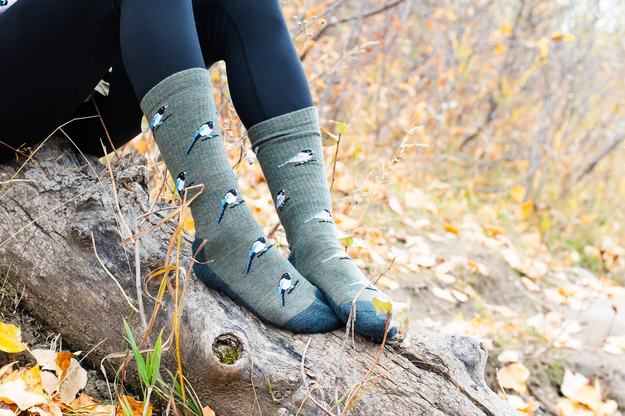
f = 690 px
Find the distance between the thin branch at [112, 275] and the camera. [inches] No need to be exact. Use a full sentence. From the lens, the thin branch at [112, 275] is about 34 inches away.
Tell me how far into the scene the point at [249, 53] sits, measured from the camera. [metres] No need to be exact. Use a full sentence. From the lens, the point at [249, 53] is about 0.99 metres away.
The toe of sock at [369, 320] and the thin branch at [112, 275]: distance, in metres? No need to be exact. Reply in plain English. Straight-line distance, the toe of sock at [369, 320] to the thin branch at [112, 275]: 0.33 metres.
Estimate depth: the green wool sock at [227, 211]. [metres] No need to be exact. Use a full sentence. The range from the camera to the green wool sock at [227, 211] is 0.91 metres.
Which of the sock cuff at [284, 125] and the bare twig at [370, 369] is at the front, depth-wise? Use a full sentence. The sock cuff at [284, 125] and the bare twig at [370, 369] differ in depth, and the closer of them is the bare twig.
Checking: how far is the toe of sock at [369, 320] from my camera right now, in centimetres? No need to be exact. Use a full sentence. From where the picture was taken, the toe of sock at [369, 320] is about 86 centimetres away.
